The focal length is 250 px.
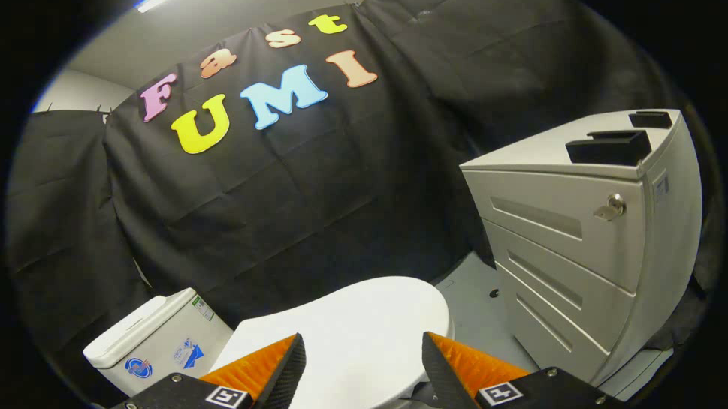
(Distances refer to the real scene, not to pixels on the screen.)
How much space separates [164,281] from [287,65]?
1.37 m

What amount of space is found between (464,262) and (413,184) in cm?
53.4

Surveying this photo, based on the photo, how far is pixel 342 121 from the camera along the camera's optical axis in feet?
3.49

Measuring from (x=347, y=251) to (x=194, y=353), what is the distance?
0.82 m

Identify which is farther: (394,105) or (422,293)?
(394,105)

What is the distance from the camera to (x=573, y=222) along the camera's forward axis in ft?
0.69

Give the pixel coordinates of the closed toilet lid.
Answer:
(360, 337)

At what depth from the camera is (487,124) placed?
2.883 ft

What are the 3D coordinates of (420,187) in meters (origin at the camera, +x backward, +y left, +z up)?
(-1.136, -0.263, 0.093)

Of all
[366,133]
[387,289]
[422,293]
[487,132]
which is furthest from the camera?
[366,133]

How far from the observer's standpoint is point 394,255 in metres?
1.12

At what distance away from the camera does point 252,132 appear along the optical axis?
0.99 m

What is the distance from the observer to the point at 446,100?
96.1cm

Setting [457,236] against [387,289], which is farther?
[457,236]

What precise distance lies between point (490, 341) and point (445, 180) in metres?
0.84

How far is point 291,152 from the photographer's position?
40.17 inches

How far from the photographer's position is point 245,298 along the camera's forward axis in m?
0.98

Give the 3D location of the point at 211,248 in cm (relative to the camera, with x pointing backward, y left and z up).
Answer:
(-95.3, 69.8, -20.8)
